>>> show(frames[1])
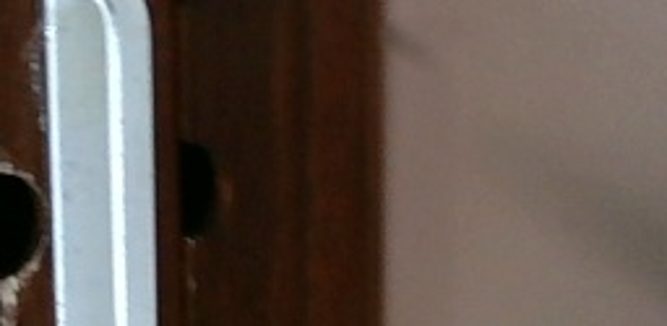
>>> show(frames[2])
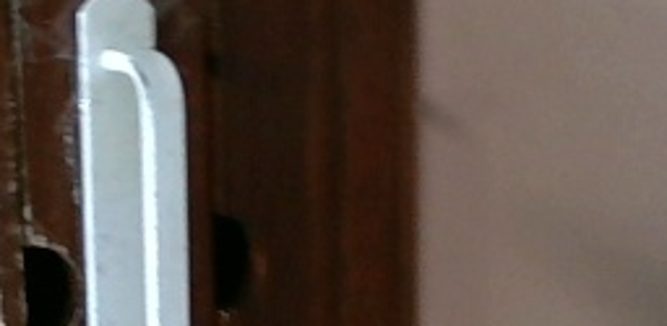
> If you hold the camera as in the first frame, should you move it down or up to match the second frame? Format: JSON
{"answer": "up"}
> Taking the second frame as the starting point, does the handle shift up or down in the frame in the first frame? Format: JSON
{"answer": "up"}
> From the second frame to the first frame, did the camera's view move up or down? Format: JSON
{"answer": "down"}
